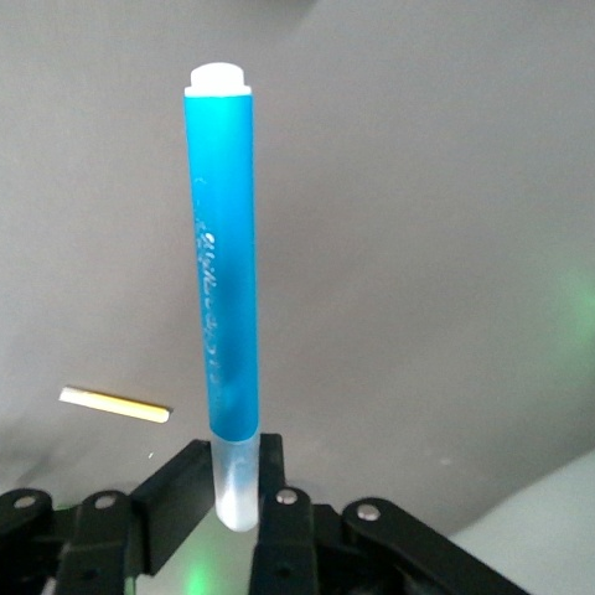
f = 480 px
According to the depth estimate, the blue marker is 0.09 m from the camera.
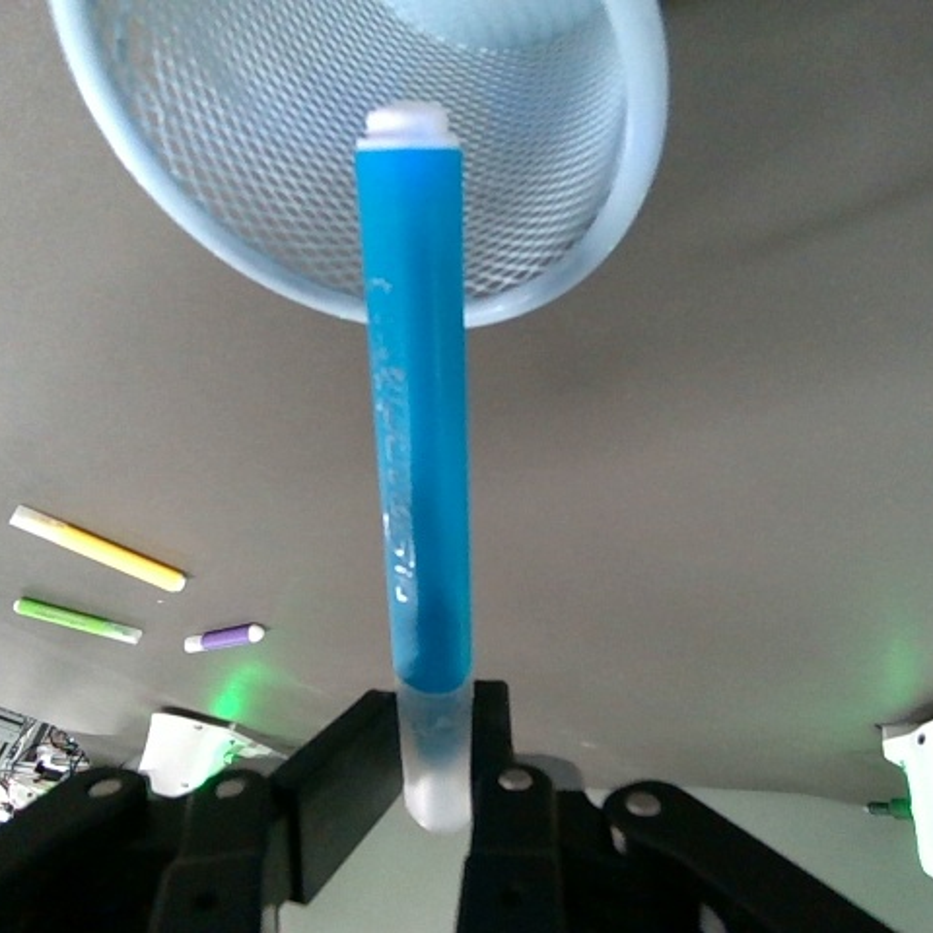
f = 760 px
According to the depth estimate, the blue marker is 0.09 m from the camera.
